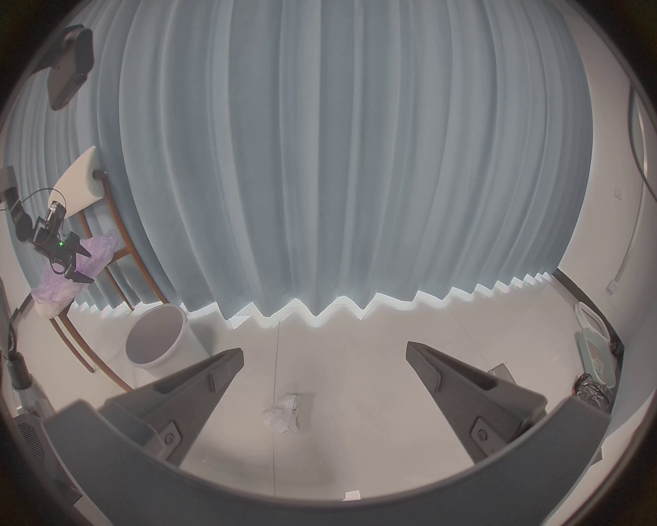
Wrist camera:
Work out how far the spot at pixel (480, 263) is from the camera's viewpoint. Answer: 66.5 cm.
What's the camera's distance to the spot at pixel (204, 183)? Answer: 43.6 cm.
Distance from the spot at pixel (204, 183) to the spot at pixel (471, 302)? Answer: 121.3 cm.
